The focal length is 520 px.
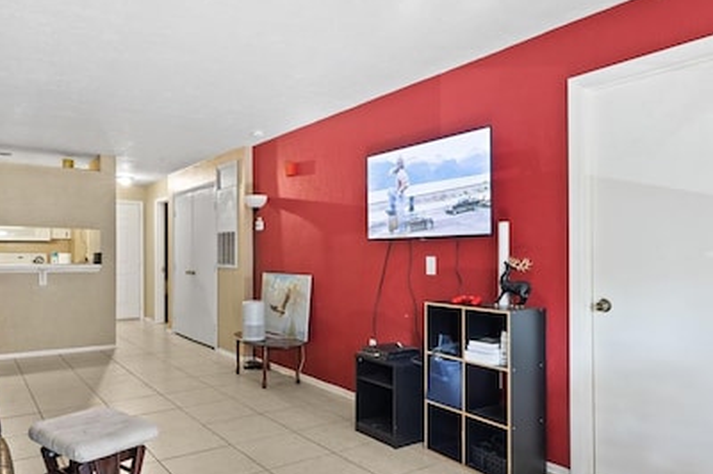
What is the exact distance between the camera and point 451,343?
340 centimetres

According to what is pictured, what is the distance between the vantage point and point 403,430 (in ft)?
11.3

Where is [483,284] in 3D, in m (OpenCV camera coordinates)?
(0.81, 0.31, 3.47)

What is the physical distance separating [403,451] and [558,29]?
8.86 feet

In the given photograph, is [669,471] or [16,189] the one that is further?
[16,189]

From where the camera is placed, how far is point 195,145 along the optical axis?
5860mm

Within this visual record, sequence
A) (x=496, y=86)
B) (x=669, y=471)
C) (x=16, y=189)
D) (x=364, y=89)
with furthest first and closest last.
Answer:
1. (x=16, y=189)
2. (x=364, y=89)
3. (x=496, y=86)
4. (x=669, y=471)

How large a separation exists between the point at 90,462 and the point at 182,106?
3045mm

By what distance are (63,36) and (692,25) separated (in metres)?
3.32

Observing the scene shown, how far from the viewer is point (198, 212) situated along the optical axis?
710cm

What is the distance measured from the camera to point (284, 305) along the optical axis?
17.2 ft

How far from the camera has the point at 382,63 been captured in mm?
3593

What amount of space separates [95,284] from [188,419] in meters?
3.49

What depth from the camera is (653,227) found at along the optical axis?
2793 millimetres

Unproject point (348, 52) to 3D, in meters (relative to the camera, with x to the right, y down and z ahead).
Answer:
(-0.07, -1.18, 3.38)

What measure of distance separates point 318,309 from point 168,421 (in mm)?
1739

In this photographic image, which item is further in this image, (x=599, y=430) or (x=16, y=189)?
(x=16, y=189)

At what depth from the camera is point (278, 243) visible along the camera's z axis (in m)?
5.53

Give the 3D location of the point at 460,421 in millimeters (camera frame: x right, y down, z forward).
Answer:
(655, 1192, 3385)

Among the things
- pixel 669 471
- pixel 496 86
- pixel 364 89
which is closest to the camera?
pixel 669 471

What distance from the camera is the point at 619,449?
2888mm

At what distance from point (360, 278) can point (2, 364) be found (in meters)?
4.34
